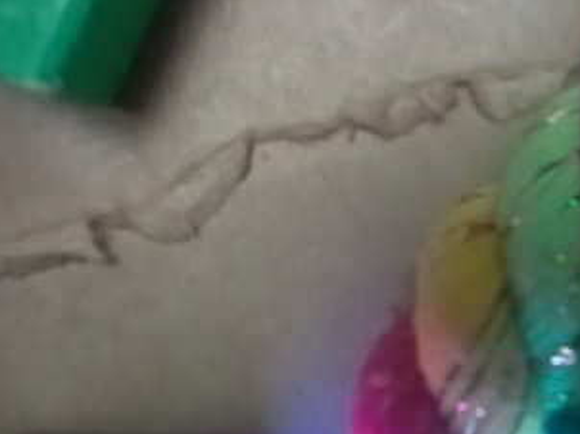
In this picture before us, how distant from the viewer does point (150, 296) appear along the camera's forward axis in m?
0.060

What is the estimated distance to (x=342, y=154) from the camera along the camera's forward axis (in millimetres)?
58

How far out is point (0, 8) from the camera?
0.154 feet

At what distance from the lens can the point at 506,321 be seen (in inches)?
2.13

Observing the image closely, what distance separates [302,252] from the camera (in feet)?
0.193

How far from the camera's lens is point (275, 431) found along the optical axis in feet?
0.194

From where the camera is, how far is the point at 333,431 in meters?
0.059

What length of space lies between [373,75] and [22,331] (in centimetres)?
4.0

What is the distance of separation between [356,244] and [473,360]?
0.049ft

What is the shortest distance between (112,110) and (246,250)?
0.058 ft

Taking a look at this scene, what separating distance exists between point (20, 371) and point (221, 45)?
0.116 ft

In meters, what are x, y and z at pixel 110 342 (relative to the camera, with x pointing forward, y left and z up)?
(0.061, 0.017, -0.012)

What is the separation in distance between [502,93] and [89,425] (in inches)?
1.93

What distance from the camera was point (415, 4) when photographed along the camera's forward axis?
0.057m

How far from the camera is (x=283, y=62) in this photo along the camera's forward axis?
5.9cm

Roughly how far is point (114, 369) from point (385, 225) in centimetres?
2.8

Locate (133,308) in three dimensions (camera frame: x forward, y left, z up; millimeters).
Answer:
(60, 14, -8)

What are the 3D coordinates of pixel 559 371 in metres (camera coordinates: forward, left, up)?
(0.054, -0.024, -0.014)
